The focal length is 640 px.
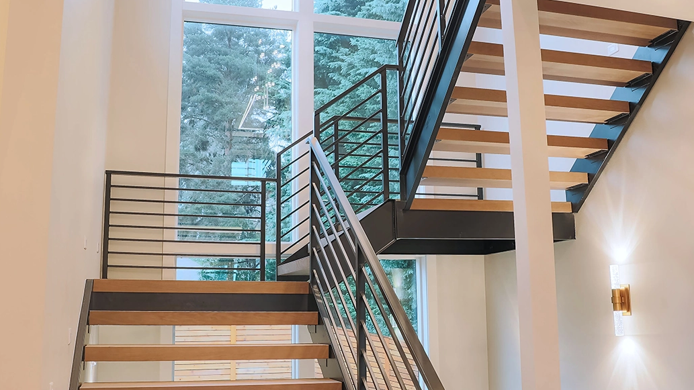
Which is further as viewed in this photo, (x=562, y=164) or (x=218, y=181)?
(x=218, y=181)

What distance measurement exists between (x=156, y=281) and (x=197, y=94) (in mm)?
2507

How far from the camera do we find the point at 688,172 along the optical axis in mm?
3867

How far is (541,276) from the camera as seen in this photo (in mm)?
2887

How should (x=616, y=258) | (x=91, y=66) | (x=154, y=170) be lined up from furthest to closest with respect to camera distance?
1. (x=154, y=170)
2. (x=616, y=258)
3. (x=91, y=66)

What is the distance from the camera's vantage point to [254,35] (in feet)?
21.1

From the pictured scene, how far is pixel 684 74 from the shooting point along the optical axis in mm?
3908

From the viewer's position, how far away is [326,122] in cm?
491

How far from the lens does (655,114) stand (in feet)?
13.6

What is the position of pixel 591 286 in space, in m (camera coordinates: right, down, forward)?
(1.85, 0.69, 4.84)

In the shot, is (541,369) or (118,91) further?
(118,91)

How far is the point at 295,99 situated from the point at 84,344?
11.4ft

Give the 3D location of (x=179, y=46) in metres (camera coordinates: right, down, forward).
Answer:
(-1.59, -1.41, 6.09)

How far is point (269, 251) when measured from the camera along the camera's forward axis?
6124mm

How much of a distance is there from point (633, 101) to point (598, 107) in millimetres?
264

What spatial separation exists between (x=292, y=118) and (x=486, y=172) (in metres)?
2.61

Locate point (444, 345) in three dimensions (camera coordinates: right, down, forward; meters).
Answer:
(0.95, 1.47, 6.27)

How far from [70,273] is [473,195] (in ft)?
13.9

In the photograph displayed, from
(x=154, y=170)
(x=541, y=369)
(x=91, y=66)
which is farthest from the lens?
(x=154, y=170)

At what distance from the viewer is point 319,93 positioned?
652cm

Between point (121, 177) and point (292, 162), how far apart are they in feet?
5.04

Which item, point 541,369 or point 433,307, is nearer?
point 541,369

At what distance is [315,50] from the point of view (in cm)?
661
